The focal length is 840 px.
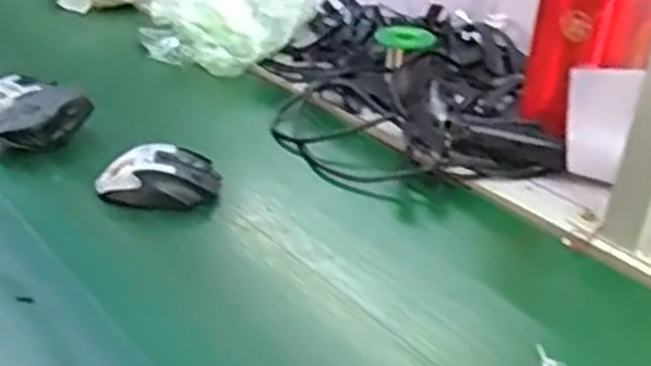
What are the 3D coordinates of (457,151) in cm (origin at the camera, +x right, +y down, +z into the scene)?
(13.1, -3.0, 87.8)

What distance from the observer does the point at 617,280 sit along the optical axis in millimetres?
840

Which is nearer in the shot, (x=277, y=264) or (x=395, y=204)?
(x=277, y=264)

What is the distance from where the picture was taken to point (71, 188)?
815mm

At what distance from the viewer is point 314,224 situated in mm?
886

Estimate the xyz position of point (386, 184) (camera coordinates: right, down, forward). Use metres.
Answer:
(0.060, 0.003, 0.868)

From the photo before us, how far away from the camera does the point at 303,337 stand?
26.97 inches

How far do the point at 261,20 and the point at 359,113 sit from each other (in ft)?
0.708

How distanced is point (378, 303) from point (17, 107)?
1.501 ft

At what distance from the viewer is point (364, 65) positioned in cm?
105.0

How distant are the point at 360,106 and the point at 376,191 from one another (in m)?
0.157

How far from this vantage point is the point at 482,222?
2.862 ft

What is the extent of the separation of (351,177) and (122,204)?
0.238 meters

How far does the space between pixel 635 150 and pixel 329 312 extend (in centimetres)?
28.5

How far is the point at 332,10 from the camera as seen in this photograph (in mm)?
1283

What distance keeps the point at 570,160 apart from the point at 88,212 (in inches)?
18.44

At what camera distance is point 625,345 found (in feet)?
2.776

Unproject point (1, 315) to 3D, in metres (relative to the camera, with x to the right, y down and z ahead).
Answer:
(-0.245, 0.100, 0.612)

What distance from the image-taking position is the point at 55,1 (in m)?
1.281

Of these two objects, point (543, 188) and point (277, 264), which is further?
point (543, 188)
